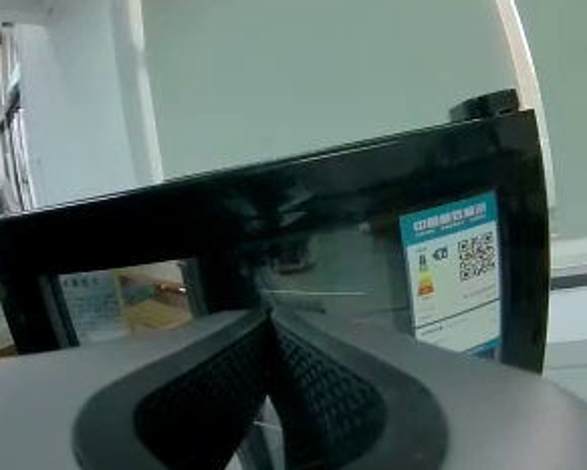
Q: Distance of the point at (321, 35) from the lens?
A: 98.1 cm
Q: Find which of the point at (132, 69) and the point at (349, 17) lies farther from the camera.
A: The point at (132, 69)
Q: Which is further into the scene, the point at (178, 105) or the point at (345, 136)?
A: The point at (178, 105)
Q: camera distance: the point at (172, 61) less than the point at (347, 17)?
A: No
